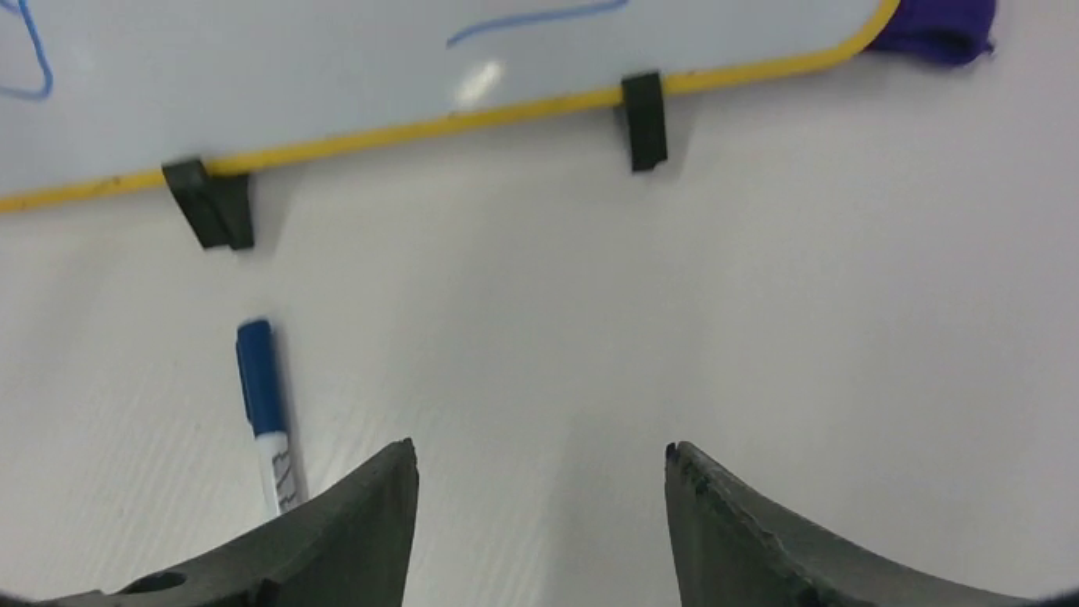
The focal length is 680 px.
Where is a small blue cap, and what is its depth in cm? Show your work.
Pixel: (258, 360)
Endpoints: (251, 322), (268, 431)
Apparent span = sqrt((268 - 251)^2 + (431 - 322)^2) = 110 px
Real span ≈ 3.9 cm
Depth = focal length * real span / apparent span = 680 * 3.9 / 110 = 24.1 cm
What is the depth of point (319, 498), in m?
0.108
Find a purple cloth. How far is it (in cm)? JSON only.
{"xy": [939, 30], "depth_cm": 24.5}
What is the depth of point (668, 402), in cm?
23.5
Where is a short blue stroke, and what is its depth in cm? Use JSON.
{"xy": [32, 94], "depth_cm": 21.4}
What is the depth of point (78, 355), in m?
0.248
